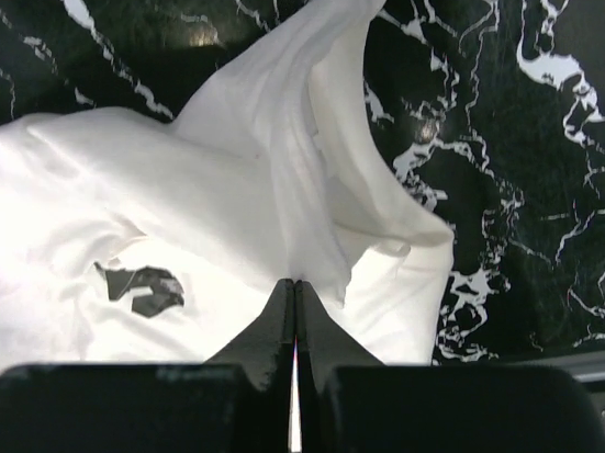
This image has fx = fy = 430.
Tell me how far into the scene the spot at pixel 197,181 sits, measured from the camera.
9.1 in.
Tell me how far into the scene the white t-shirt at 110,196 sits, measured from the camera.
10.0 in.
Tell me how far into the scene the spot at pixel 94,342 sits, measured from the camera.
15.5 in.
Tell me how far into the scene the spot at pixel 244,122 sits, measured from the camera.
8.7 in.
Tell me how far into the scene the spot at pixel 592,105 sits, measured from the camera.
8.7 in.
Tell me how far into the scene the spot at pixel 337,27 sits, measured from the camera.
7.7 in.
